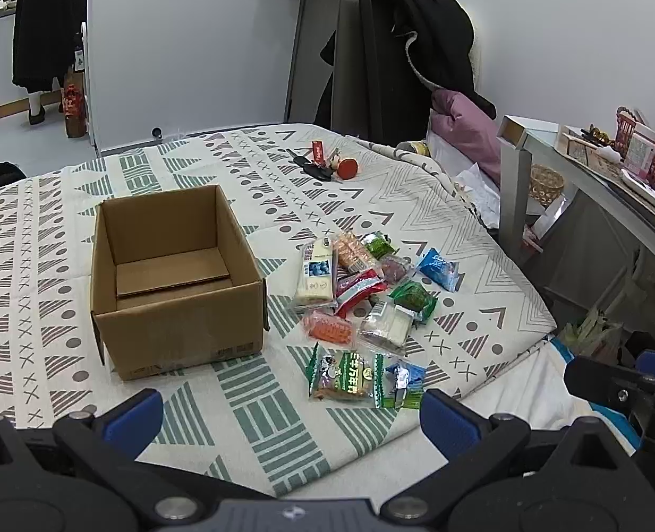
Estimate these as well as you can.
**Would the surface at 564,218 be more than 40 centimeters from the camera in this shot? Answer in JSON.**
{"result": true}

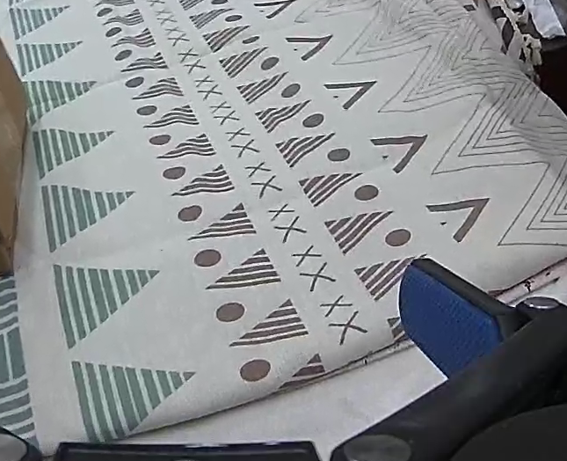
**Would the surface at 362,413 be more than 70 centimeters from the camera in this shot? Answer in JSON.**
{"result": false}

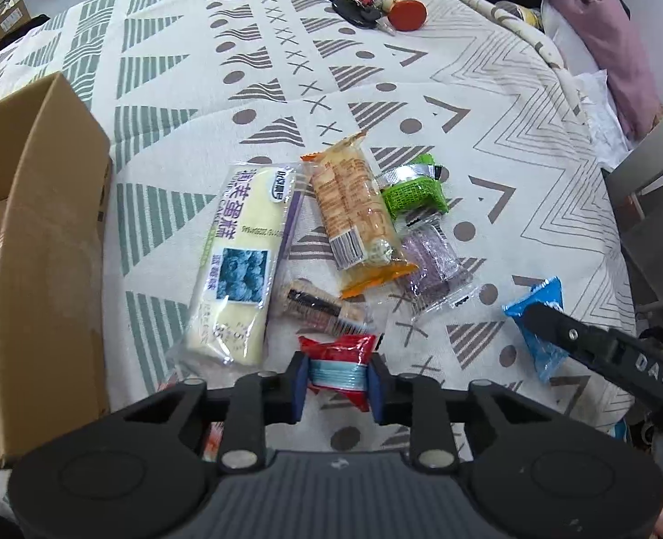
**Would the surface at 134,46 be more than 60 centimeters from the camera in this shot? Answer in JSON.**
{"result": false}

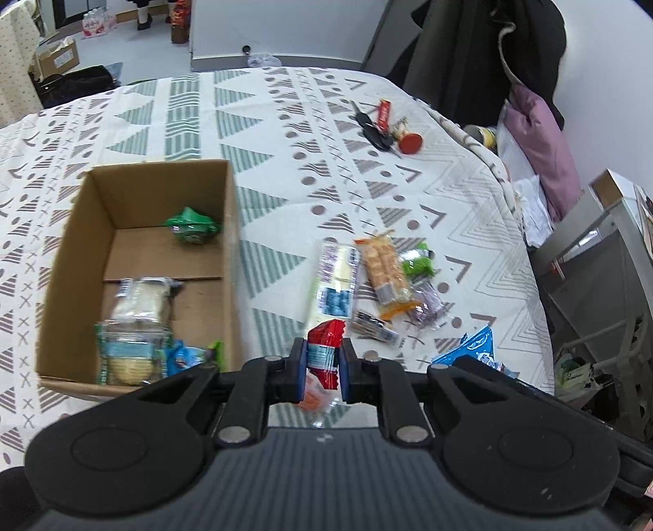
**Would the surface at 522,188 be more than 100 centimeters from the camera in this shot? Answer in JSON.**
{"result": false}

